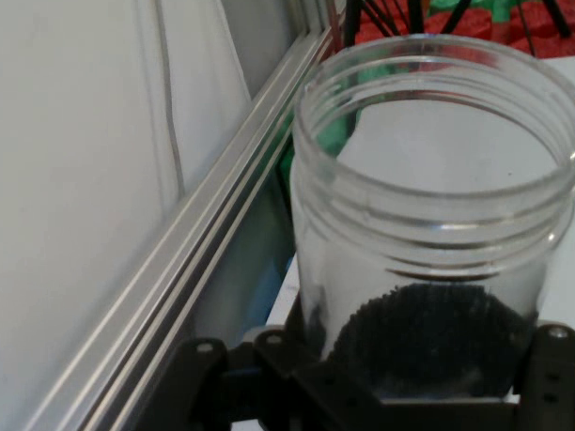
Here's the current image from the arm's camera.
Checking: how far is the spot at pixel <88, 303> from my camera right now?
[A] 23 inches
[B] 15 inches
[A] 23 inches
Please tell me the depth of the spot at pixel <52, 189> as seen from the camera.
[A] 22 inches
[B] 32 inches
[C] 15 inches
[A] 22 inches
Which is nearer to the camera, would you say: the spot at pixel <191, 346> or the spot at pixel <218, 236>?
[A] the spot at pixel <218, 236>
[B] the spot at pixel <191, 346>
[B] the spot at pixel <191, 346>
I'm wondering how far the spot at pixel <218, 236> is from the spot at pixel <55, 51>.
[A] 22 inches
[B] 10 inches
[B] 10 inches
What's the depth of the spot at pixel <31, 192> in this frame?
[A] 21 inches
[B] 30 inches
[A] 21 inches
